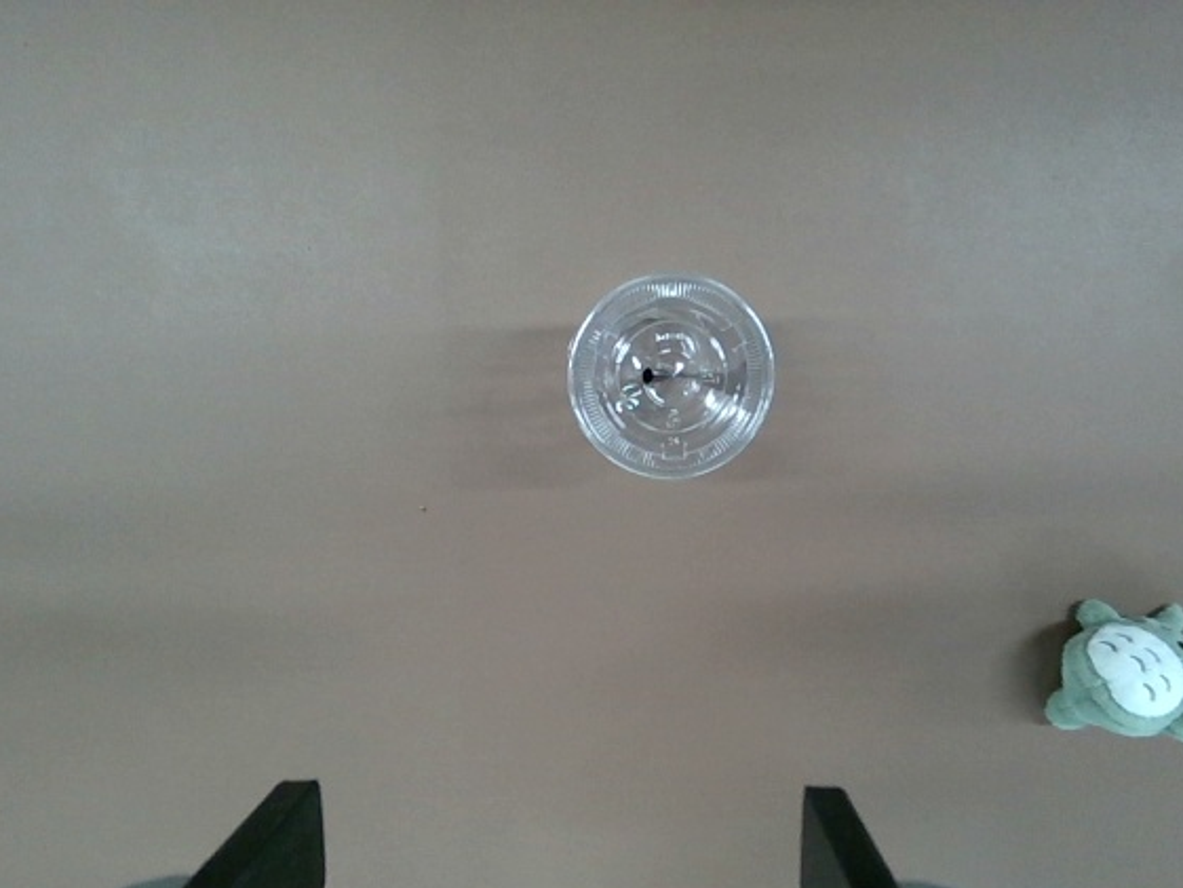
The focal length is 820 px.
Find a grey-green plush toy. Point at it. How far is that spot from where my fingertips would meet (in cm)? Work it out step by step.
Where the fingertips would meet: at (571, 806), depth ≈ 16.4 cm
Grey-green plush toy: at (1137, 680), depth ≈ 51.5 cm
Forward = object depth − fingertip depth = 51.5 − 16.4 = 35.1 cm
Right of the fingertips ≈ 33.7 cm
Down from the fingertips ≈ 4.9 cm
Straight-line distance = √(forward² + right² + down²) = √(35.1² + 33.7² + 4.9²) = 48.9 cm
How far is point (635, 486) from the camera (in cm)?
54.5
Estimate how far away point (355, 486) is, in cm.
54.1
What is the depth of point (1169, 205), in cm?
51.3
